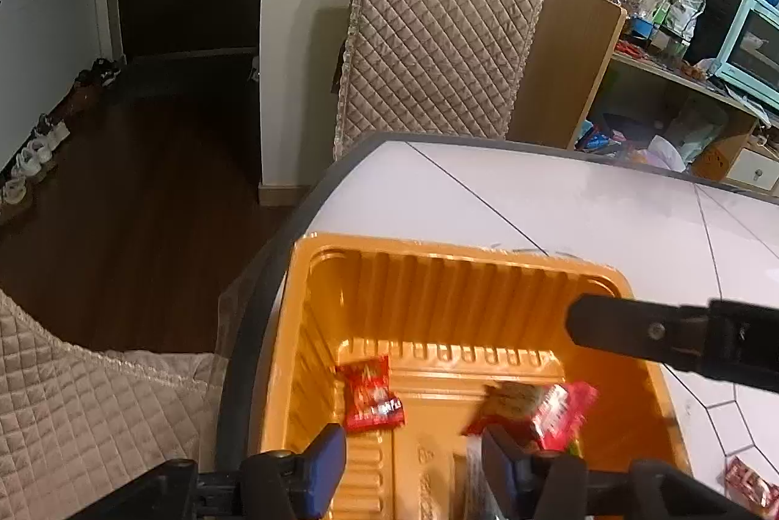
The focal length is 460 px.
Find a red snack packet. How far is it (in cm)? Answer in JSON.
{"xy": [371, 398], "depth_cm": 25.3}
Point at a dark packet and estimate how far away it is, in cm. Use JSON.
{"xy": [477, 517], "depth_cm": 21.6}
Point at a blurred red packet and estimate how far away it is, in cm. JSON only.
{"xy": [556, 416], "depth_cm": 23.2}
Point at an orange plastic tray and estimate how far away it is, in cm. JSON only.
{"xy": [458, 278], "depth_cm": 27.1}
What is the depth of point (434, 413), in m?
0.27
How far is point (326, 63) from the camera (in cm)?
110.9
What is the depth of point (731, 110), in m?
0.99
